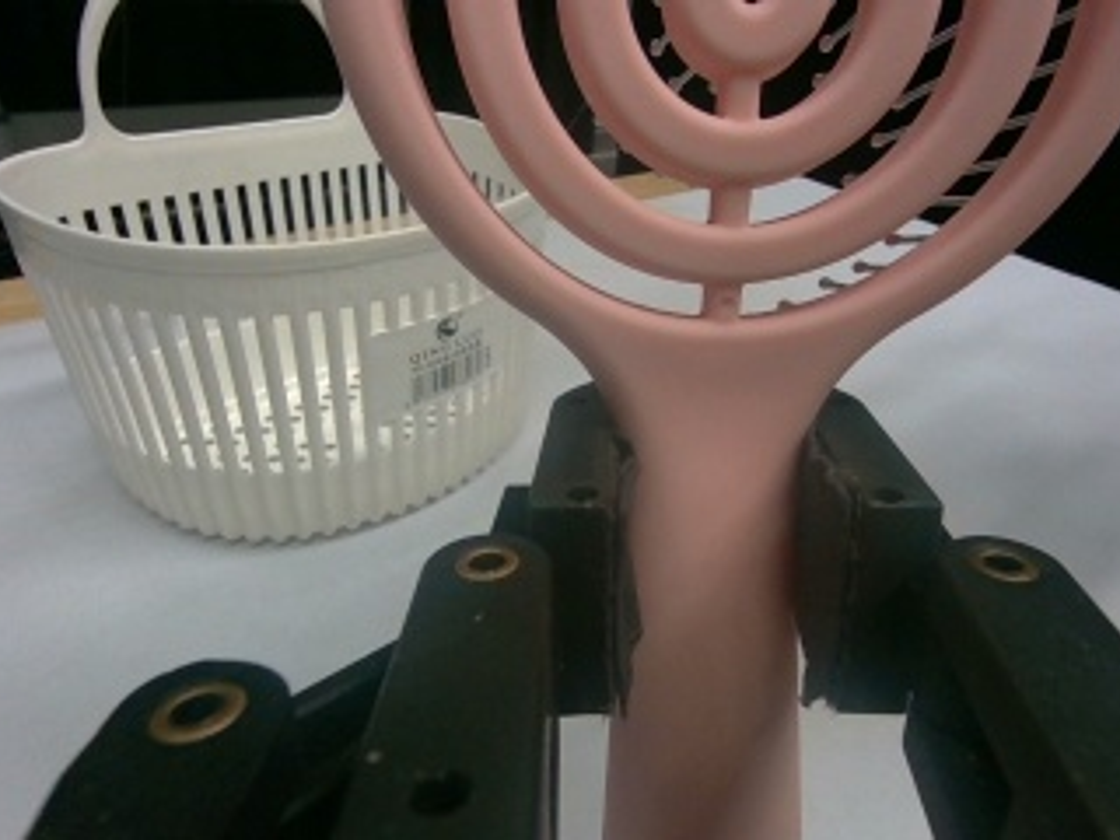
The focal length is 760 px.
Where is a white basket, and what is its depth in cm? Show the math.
Pixel: (292, 351)
Opposite edges: (84, 107), (409, 506)
Apparent span = sqrt((409 - 84)^2 + (506 - 107)^2) = 515 px
Real span: about 15.2 cm
Depth = focal length * real span / apparent span = 760 * 15.2 / 515 = 22.4 cm
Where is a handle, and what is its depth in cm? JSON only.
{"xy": [85, 85], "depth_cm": 21.9}
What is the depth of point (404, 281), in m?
0.203
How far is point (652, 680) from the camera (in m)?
0.094
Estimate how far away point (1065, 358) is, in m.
0.413
